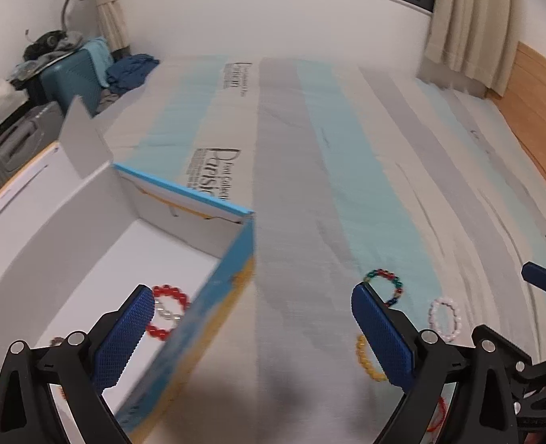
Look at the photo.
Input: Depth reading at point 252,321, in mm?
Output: approximately 284 mm
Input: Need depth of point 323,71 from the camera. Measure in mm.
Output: approximately 866 mm
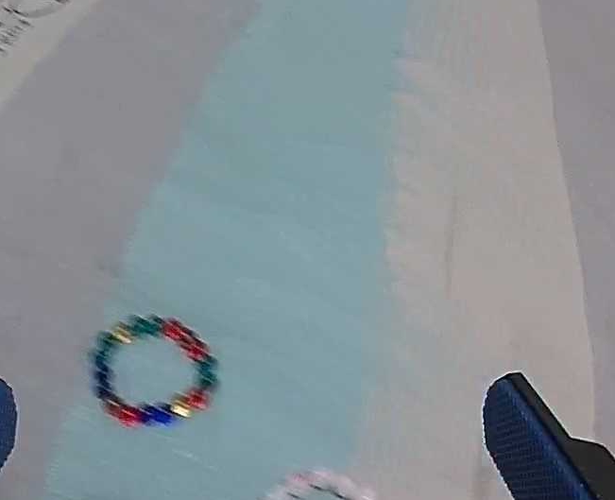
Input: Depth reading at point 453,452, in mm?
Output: approximately 290 mm
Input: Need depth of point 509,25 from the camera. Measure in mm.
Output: approximately 565 mm
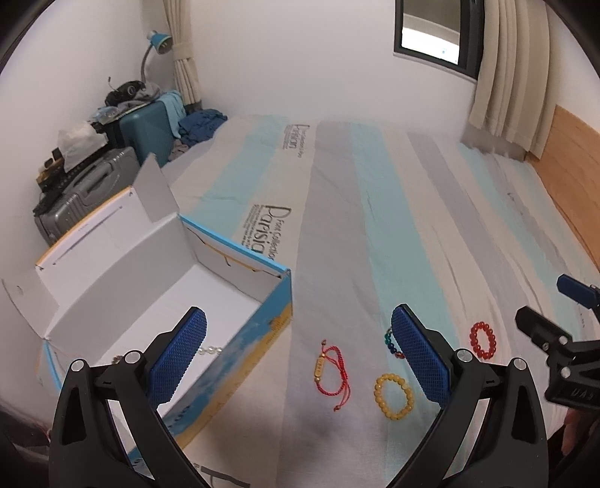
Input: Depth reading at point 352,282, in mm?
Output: approximately 413 mm
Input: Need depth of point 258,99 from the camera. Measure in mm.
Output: approximately 976 mm
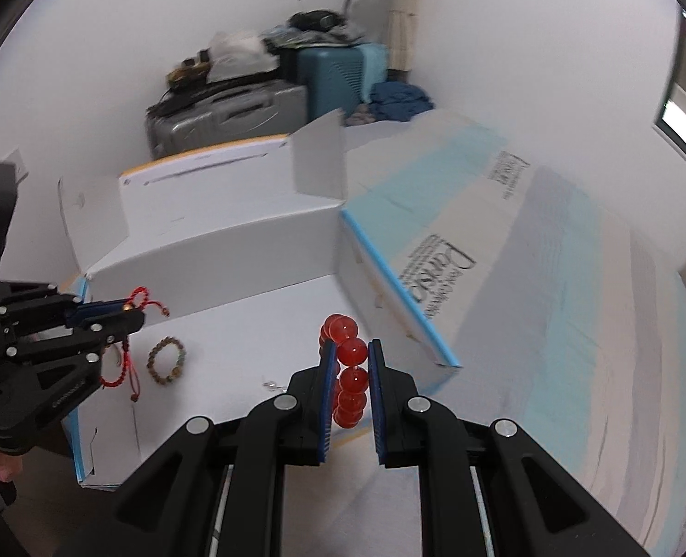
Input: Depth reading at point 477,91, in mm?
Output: approximately 813 mm
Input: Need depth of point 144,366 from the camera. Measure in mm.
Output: approximately 290 mm
